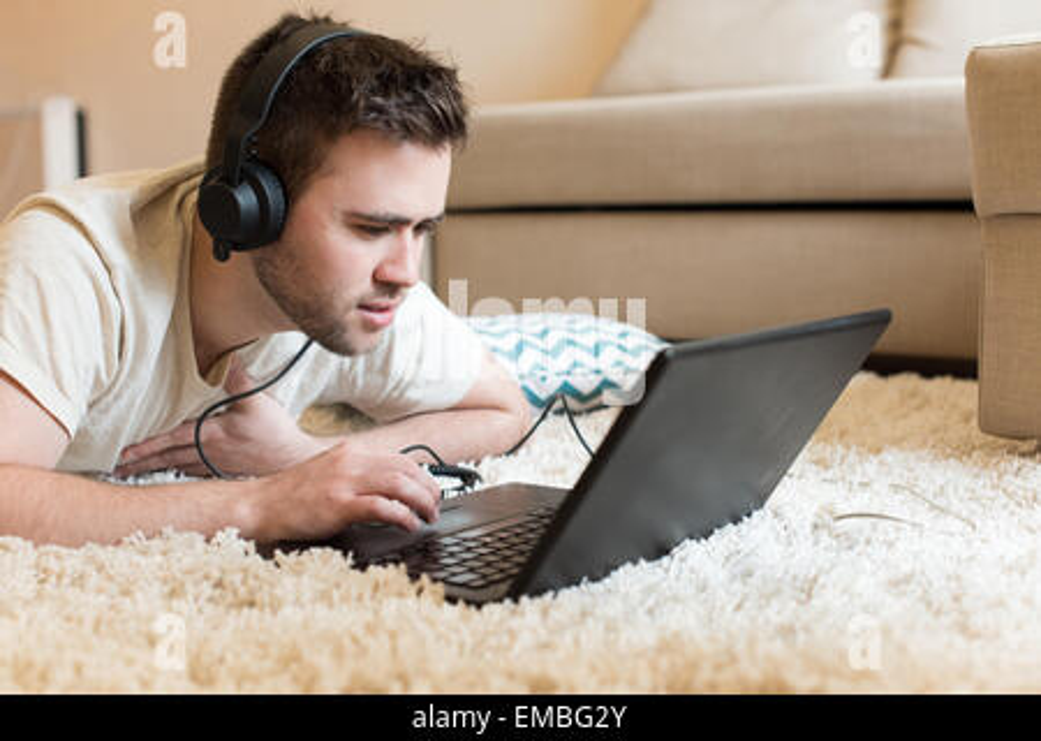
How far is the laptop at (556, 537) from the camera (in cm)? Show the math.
Endpoints: (405, 569), (892, 314)
True size: about 35.4 cm
Size in the image = sqrt((892 - 405)^2 + (569 - 314)^2) = 550 px
Focal length: about 1030 px
Distance = focal length * true size / size in the image = 1030 * 35.4 / 550 = 66.3 cm
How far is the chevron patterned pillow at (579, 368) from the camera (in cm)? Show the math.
Endpoints: (483, 342), (666, 343)
True size: about 26.8 cm
Size in the image = sqrt((666 - 483)^2 + (343 - 342)^2) = 183 px
Distance = focal length * true size / size in the image = 1030 * 26.8 / 183 = 150.8 cm
